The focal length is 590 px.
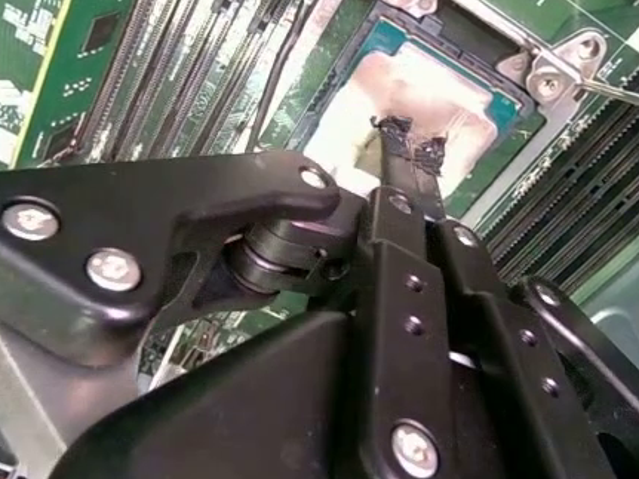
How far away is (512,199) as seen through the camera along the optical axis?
0.577 ft

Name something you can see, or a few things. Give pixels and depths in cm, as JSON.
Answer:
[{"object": "cpu", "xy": [389, 91], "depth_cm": 15.1}]

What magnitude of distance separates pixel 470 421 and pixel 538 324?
0.027m

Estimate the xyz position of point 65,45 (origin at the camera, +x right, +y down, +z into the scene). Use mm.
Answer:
(-55, -43, 129)

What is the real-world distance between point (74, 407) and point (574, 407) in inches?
2.58

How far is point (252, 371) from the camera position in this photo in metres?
0.072

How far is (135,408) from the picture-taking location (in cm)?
6.3

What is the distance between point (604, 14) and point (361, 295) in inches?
4.12

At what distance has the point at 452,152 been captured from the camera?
15.9 centimetres

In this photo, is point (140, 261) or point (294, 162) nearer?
point (140, 261)

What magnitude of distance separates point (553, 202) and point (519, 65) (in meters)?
0.046

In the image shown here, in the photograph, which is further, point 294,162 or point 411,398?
point 294,162

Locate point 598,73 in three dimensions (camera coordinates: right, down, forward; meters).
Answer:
(0.074, -0.044, 0.151)

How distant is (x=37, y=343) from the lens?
0.230 feet

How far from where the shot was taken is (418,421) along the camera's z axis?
0.219 ft

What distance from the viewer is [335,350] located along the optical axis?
82mm

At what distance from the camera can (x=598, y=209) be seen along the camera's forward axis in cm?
17.4

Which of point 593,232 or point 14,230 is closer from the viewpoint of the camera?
point 14,230
